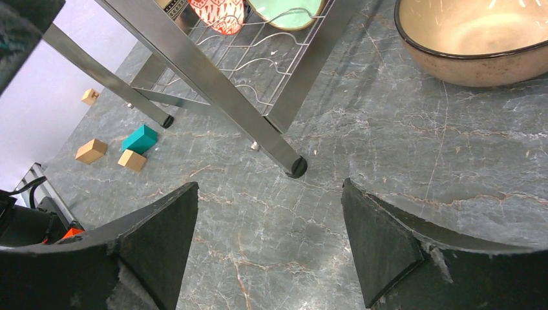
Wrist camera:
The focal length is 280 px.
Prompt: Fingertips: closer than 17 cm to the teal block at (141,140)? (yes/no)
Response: No.

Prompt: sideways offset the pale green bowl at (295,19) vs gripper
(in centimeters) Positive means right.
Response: +2.8

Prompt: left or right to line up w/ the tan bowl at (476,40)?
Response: right

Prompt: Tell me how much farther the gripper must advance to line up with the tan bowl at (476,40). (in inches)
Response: 5.6

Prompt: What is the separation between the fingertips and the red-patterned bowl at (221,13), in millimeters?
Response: 356

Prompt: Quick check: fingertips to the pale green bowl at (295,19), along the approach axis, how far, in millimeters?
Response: 245

